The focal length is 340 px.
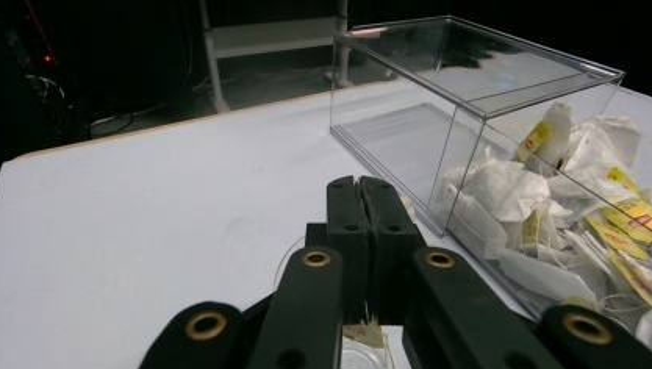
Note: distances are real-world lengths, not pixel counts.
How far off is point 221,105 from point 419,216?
1617 mm

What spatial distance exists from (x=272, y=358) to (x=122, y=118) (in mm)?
1918

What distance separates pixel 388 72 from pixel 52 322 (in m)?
0.289

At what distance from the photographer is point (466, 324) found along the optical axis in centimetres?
5.4

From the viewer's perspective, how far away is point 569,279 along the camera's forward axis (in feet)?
0.630

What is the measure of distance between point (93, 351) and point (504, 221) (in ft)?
0.877

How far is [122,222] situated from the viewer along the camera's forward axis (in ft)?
0.907

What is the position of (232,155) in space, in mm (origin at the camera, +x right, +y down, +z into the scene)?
(-98, -30, 355)

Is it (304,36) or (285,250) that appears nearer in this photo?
(285,250)

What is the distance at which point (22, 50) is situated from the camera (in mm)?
1329

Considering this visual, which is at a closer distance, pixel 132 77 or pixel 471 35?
pixel 471 35

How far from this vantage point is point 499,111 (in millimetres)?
209

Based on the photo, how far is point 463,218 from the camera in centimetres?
25.4

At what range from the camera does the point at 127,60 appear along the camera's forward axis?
1.444 m

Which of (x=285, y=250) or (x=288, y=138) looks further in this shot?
(x=288, y=138)

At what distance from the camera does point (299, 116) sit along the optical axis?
42.2cm

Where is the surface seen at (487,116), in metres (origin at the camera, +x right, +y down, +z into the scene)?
(0.096, -0.041, 0.203)

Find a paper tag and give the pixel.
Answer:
(365, 335)
